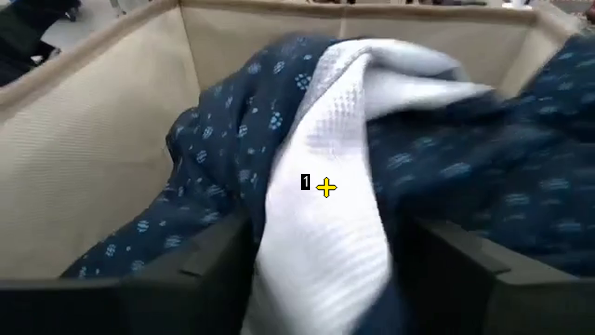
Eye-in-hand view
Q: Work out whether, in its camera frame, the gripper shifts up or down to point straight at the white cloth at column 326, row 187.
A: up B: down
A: A
